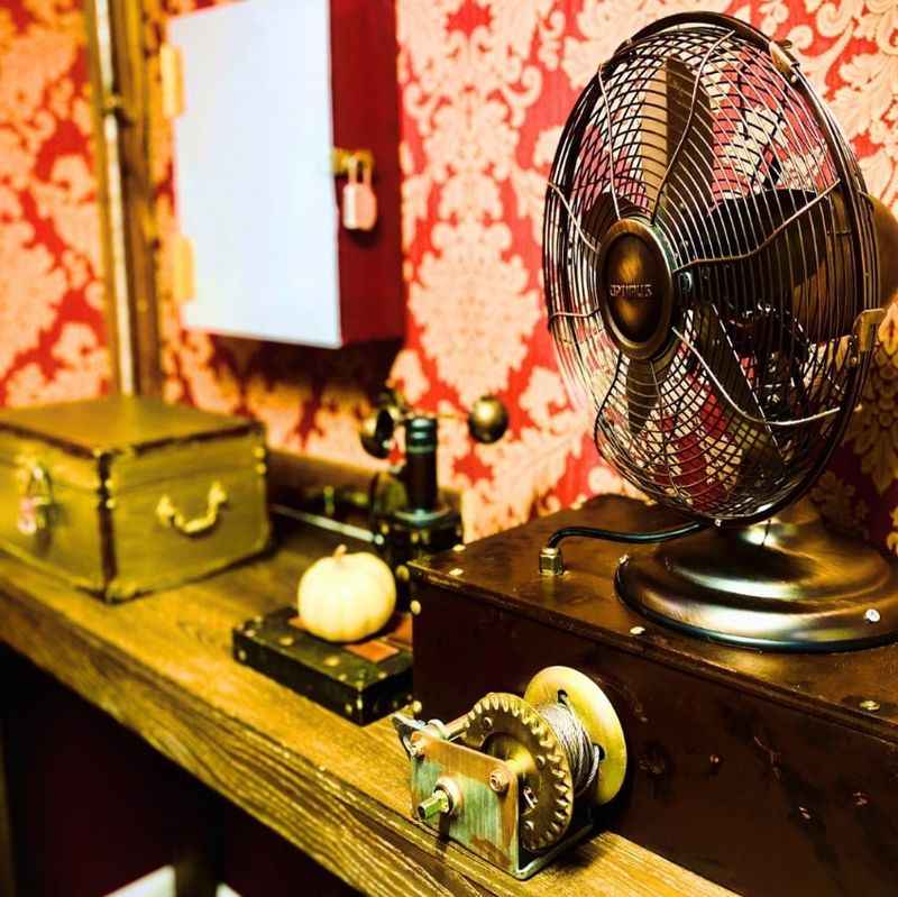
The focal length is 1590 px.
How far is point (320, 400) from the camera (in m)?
1.875
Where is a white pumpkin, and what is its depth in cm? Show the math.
Position in the image: (346, 596)
Edges: (300, 615), (392, 577)
Size in the image = √((392 - 300)² + (615 - 577)²) = 100 px
Actual size ≈ 9.0 cm
Distance from the camera = focal length · actual size / size in the image = 1590 · 9.0 / 100 = 143.1 cm
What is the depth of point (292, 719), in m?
1.347
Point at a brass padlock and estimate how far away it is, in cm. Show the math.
Position in the image: (34, 499)
Edges: (34, 460), (34, 536)
Size in the image = 536 - 460 = 76 px
Actual size ≈ 8.1 cm
Distance from the camera = focal length · actual size / size in the image = 1590 · 8.1 / 76 = 169.5 cm
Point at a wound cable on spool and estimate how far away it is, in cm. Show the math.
Position in the image: (574, 743)
Edges: (555, 703), (592, 786)
Size in the image = √((592 - 555)² + (786 - 703)²) = 91 px
Actual size ≈ 6.3 cm
Distance from the camera = focal length · actual size / size in the image = 1590 · 6.3 / 91 = 110.1 cm
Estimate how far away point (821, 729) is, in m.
1.013
